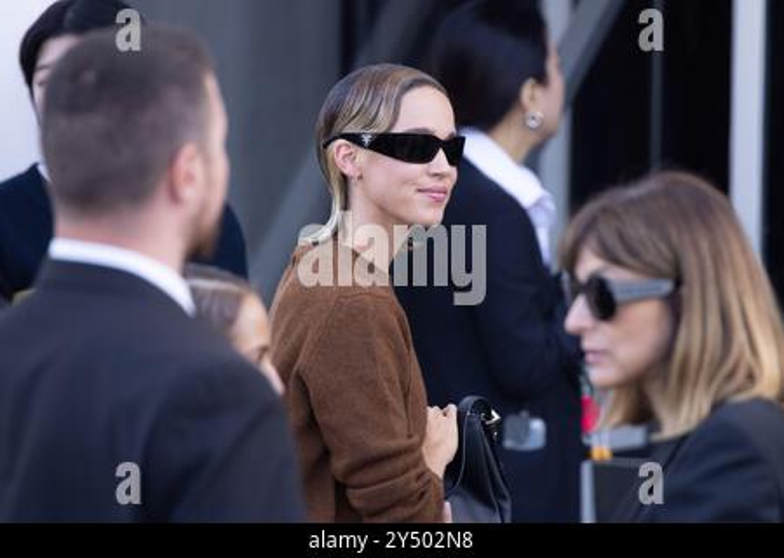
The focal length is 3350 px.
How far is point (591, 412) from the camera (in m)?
8.66
